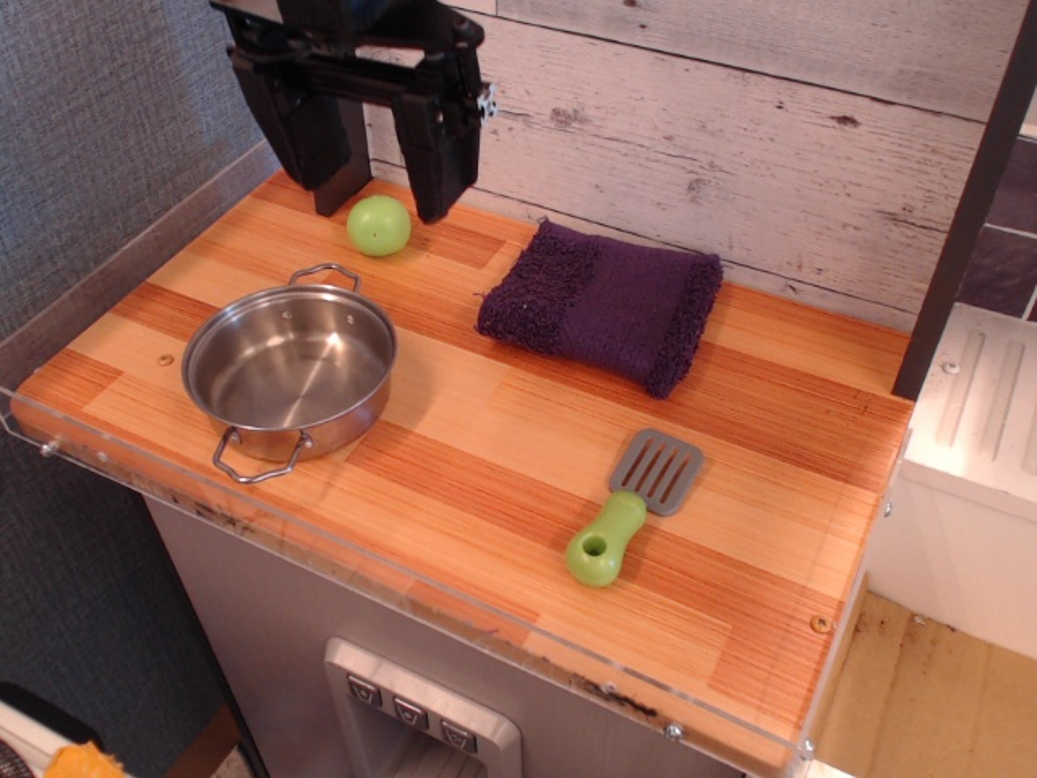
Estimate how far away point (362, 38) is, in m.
0.288
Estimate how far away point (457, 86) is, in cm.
29.7
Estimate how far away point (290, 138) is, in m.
0.337
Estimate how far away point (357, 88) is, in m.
0.313
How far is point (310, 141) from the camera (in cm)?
34.6
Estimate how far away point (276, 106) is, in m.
0.326
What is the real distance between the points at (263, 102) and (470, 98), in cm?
7.9
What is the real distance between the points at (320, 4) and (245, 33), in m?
0.050
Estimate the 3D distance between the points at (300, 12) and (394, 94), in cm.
3.6
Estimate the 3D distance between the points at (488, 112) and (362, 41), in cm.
4.2
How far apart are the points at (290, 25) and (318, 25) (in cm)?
1.2
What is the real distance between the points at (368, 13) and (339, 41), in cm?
1.2
